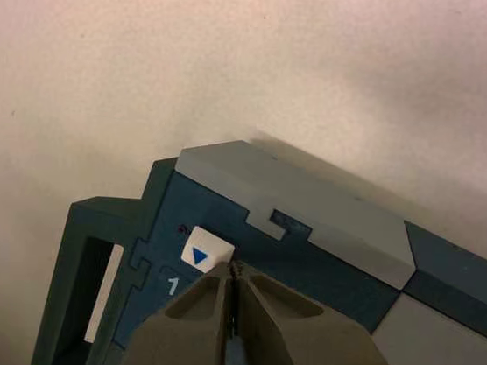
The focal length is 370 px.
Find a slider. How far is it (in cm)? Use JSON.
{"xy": [207, 249], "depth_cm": 15.6}
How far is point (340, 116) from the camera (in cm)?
20.9
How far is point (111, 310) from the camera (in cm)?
19.1
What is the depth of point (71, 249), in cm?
19.5
